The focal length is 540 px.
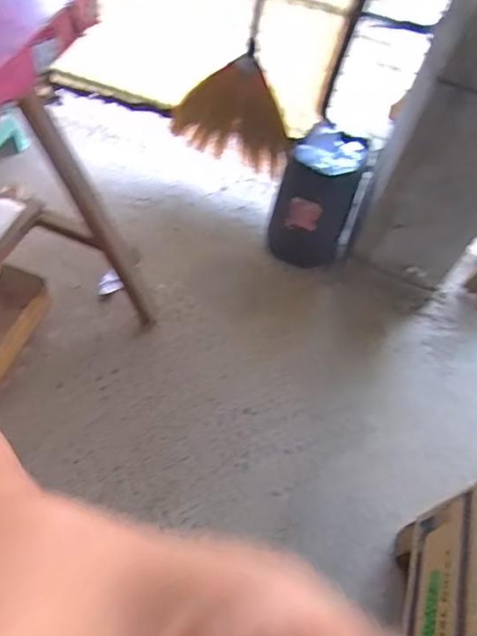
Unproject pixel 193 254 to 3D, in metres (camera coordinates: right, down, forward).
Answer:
(-0.150, -0.211, 1.747)

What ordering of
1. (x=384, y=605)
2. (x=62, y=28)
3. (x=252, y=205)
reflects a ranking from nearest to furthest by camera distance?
(x=62, y=28) < (x=384, y=605) < (x=252, y=205)

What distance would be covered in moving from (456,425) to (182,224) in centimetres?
101.7

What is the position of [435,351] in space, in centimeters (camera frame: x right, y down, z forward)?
(59.0, 9.5, 168.7)

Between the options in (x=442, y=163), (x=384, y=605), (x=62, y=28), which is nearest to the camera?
(x=62, y=28)

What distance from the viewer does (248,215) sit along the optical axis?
1944 millimetres

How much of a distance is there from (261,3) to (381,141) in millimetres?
558

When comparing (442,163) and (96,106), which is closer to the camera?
(442,163)

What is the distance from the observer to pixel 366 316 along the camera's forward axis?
1735mm

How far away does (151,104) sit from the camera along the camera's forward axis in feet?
5.924

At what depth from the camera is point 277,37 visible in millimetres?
1518

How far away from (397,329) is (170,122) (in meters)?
1.041

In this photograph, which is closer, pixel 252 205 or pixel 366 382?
pixel 366 382

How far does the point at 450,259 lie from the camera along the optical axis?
1.626 metres

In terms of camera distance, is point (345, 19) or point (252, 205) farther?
point (252, 205)

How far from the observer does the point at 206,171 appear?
6.521 feet

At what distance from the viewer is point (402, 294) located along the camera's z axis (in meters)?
1.714

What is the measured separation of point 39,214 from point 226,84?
72.6cm

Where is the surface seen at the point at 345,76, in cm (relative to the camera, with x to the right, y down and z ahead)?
(31.6, -72.0, 157.3)

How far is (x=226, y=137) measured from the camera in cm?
184.0

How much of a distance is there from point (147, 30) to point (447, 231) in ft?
3.586

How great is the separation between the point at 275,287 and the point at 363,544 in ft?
2.476

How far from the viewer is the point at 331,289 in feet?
5.647
